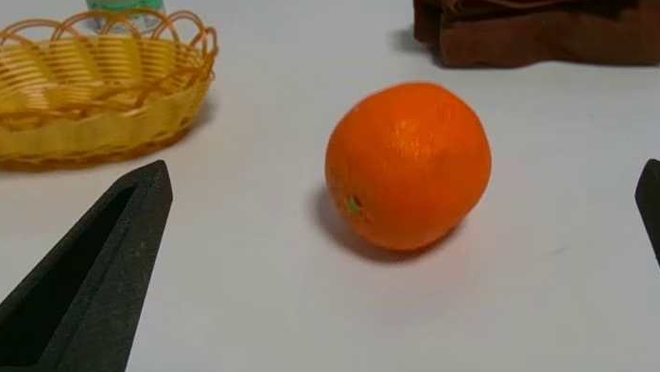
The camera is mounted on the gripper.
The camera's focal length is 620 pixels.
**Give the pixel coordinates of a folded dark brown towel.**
(545, 10)

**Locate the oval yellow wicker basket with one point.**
(57, 136)

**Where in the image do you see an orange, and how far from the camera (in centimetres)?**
(408, 164), 25 cm

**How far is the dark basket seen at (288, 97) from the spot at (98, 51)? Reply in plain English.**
No dark basket in view, so I can't say.

